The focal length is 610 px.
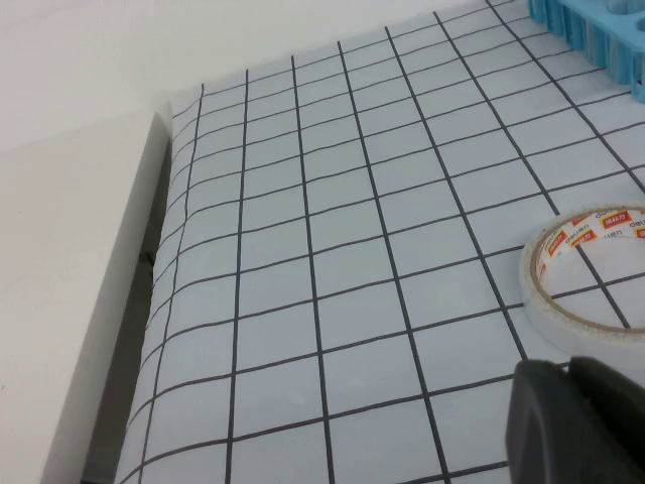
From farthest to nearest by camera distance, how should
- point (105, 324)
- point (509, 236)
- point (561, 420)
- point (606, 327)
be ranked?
point (105, 324) > point (509, 236) > point (606, 327) > point (561, 420)

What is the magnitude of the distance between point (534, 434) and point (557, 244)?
23.7 centimetres

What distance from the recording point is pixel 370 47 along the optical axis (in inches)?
23.33

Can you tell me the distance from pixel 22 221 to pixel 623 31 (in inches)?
19.28

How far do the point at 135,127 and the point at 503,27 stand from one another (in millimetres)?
368

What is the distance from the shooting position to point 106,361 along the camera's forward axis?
40.9cm

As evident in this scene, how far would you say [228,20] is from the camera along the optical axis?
0.606 metres

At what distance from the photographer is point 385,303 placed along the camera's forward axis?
332 millimetres

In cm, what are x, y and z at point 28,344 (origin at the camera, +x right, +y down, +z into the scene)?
(-19.6, 6.4, 40.9)

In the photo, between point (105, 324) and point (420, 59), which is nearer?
point (105, 324)

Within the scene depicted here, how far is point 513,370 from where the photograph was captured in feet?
0.915

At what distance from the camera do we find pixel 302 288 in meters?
0.359

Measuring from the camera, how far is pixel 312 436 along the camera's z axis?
0.928ft

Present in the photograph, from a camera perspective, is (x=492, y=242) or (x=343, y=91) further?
(x=343, y=91)

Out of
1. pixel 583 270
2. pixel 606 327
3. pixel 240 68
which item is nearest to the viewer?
pixel 606 327

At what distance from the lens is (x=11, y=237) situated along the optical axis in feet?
1.728

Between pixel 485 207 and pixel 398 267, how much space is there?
6.7 centimetres

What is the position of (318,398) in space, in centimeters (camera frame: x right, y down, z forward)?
(-0.3, 7.3, 29.7)

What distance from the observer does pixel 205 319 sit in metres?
0.364

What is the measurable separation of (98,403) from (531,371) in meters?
0.338

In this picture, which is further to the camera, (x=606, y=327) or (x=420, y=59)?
(x=420, y=59)

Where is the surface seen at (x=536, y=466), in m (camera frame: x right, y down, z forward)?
(0.034, 0.035, 0.099)

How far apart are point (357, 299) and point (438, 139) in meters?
0.158
